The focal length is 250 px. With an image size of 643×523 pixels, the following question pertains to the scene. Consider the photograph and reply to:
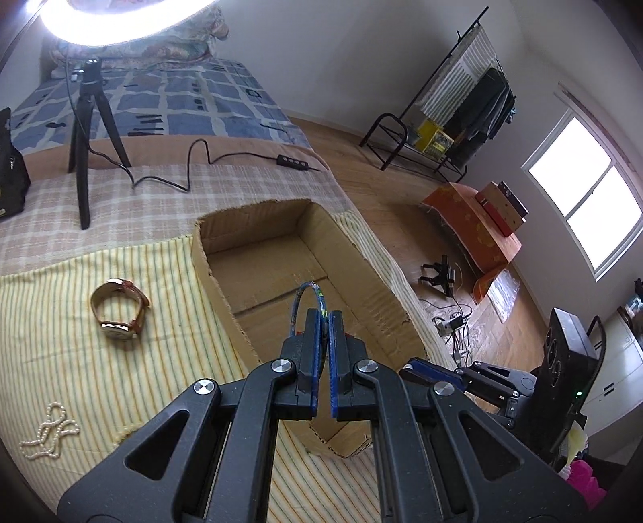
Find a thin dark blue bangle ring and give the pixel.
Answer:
(298, 297)

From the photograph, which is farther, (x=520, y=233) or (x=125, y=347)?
(x=520, y=233)

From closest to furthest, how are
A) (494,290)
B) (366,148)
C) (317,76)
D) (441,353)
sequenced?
(441,353) < (317,76) < (494,290) < (366,148)

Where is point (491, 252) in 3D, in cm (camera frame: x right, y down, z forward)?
(103.8, -1.0, 126.3)

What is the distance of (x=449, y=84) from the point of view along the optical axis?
1.352 metres

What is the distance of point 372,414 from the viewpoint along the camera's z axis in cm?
6.2

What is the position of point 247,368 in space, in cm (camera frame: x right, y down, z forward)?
(-7.1, 10.9, 21.0)

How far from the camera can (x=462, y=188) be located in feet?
4.959

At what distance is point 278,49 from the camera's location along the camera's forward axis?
3.626ft

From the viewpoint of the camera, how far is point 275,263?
0.986ft

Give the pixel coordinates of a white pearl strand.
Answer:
(47, 430)

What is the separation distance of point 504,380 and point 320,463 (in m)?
0.192

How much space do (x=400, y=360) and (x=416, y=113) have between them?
2.203 meters

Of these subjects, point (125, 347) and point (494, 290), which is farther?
point (494, 290)

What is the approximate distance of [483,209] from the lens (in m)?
1.508

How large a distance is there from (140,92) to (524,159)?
11.354 feet

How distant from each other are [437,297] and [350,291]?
2.980ft

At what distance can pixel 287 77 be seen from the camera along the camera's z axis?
4.310 feet

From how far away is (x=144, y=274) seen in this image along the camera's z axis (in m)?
0.210

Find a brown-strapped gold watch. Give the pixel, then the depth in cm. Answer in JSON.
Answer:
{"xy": [118, 309], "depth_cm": 17.5}
